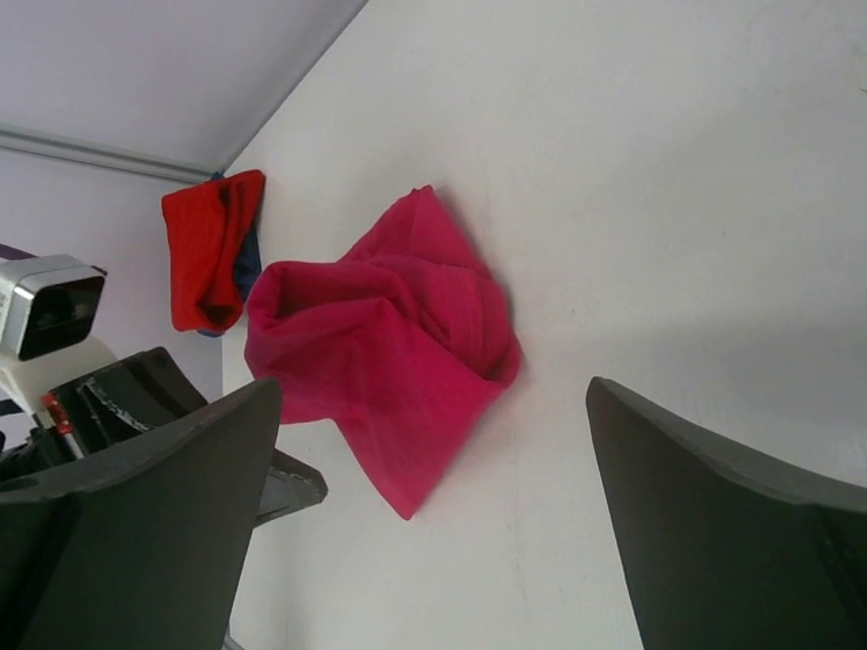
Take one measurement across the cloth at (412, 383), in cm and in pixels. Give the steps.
Real size ≈ 15.5 cm
Endpoints: (328, 263), (459, 450)
Size in pixels = √((459 - 328)² + (450 - 263)²) = 228 px
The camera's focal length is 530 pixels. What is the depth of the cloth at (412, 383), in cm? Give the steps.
Distance = focal length · real size / size in pixels = 530 · 15.5 / 228 = 36.0 cm
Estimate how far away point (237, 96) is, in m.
0.71
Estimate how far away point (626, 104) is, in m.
0.29
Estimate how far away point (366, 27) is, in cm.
51.2
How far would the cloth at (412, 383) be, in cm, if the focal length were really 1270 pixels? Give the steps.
Distance = focal length · real size / size in pixels = 1270 · 15.5 / 228 = 86.3 cm
